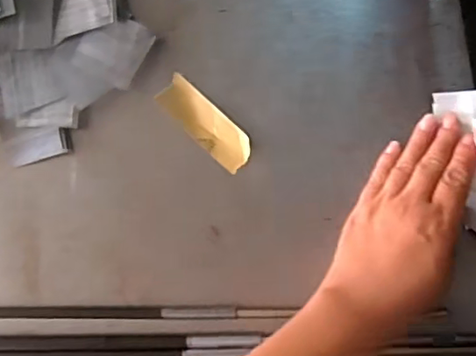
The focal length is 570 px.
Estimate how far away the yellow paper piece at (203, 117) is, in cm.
45.2
